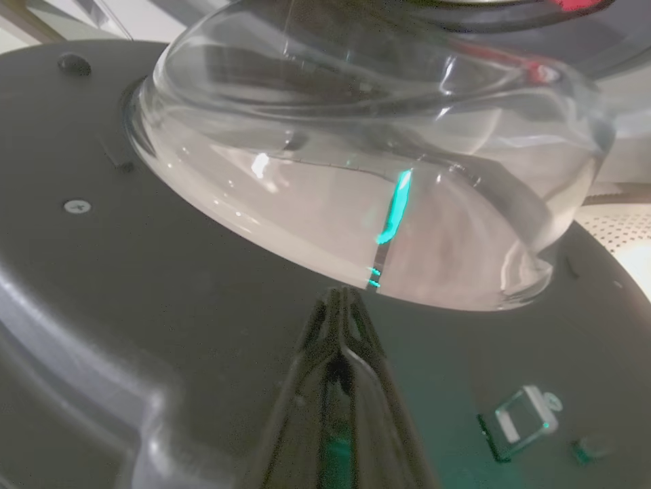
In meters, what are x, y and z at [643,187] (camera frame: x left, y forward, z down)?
(-0.384, 0.380, -0.070)

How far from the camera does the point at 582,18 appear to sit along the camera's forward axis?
0.27 meters

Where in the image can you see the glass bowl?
[344, 169]

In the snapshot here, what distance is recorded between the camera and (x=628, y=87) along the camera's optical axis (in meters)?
0.26

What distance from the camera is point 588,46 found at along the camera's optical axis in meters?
0.26

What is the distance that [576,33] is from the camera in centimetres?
27.5

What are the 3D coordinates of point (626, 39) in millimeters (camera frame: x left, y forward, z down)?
(-209, 223, -143)

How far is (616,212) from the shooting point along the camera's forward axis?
1.304ft

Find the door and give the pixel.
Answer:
(72, 271)

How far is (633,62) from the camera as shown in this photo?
0.759 feet

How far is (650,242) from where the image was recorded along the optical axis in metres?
0.43

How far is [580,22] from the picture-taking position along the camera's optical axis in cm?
27.5
